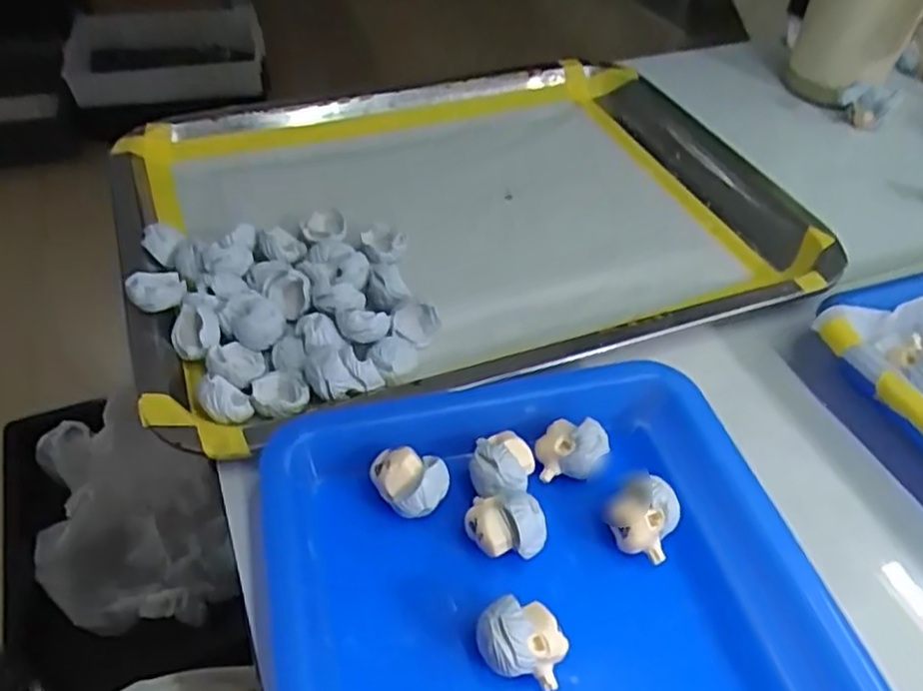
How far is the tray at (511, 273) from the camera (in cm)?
41.3
